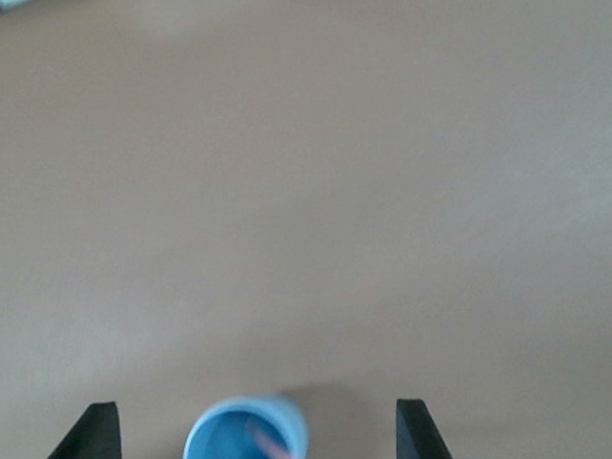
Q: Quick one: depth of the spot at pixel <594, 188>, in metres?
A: 0.450 m
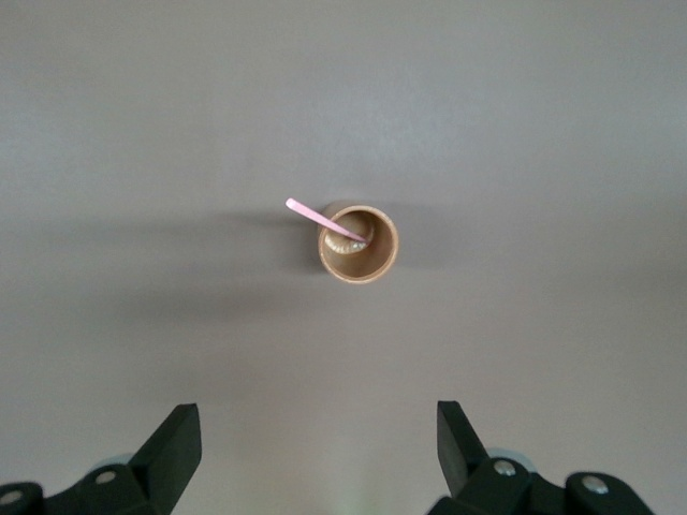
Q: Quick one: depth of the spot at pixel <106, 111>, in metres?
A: 0.490 m
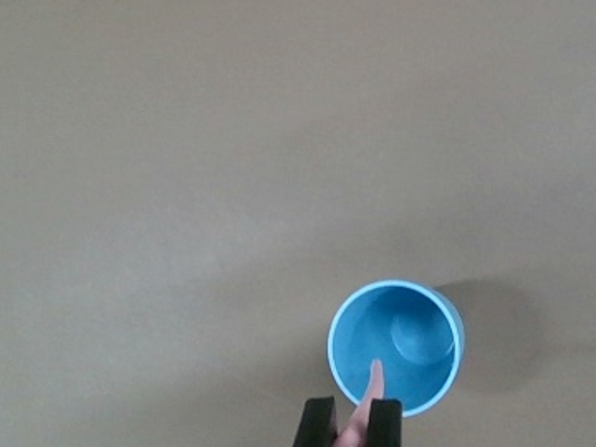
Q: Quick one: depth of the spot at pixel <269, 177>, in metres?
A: 0.525 m
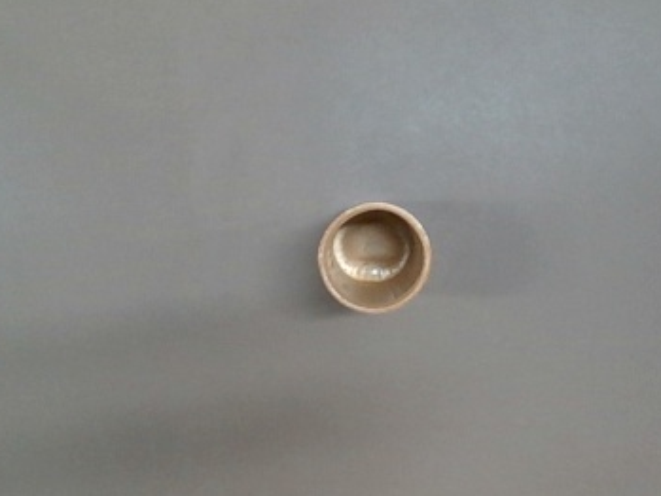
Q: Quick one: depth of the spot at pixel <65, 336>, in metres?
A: 0.677 m
